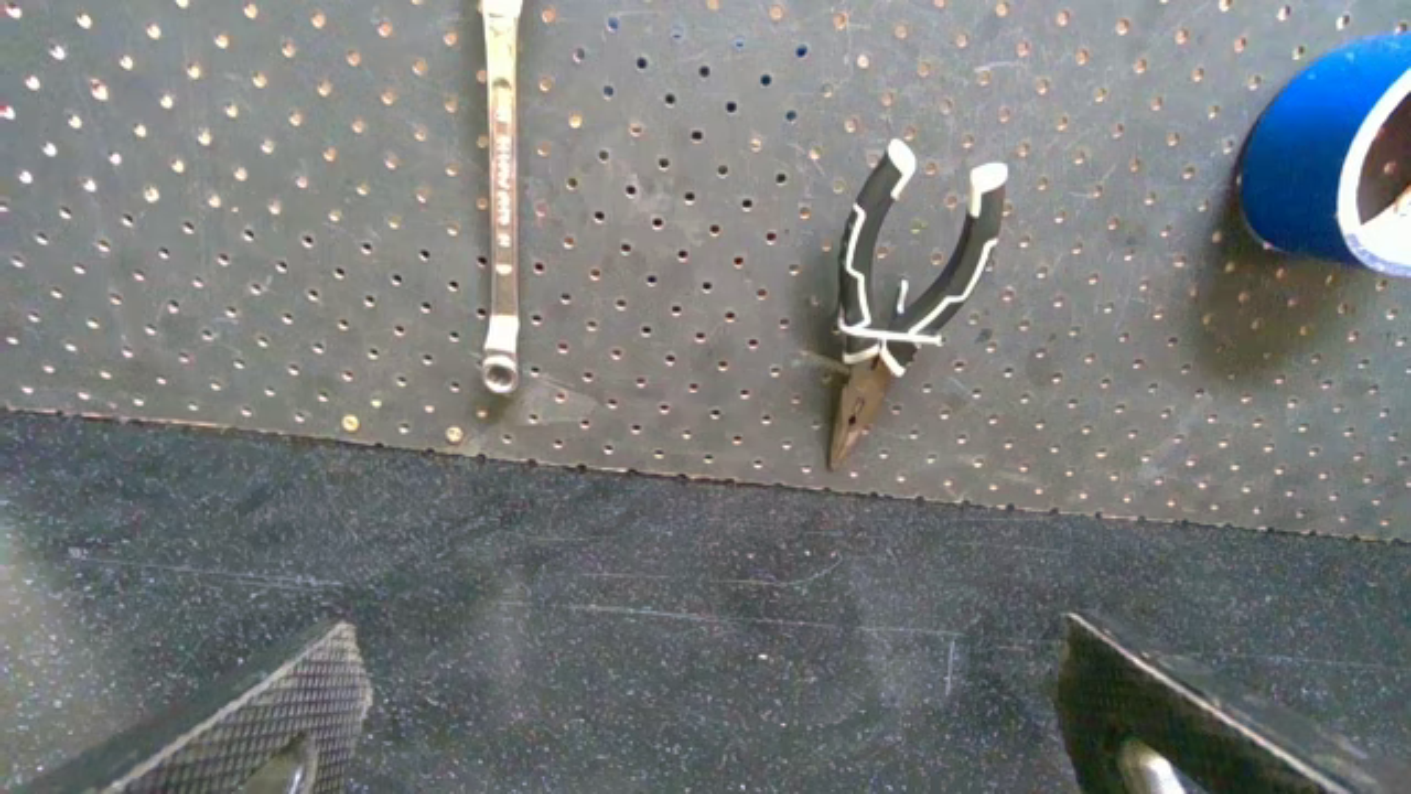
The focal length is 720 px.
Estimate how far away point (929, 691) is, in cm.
28.0
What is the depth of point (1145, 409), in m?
0.37
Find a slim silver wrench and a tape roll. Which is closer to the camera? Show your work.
Slim silver wrench: at (497, 365), depth ~ 32.6 cm
Tape roll: at (1326, 166), depth ~ 27.8 cm
Depths: 27.8 < 32.6
Closer: tape roll
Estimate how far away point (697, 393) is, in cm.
35.7
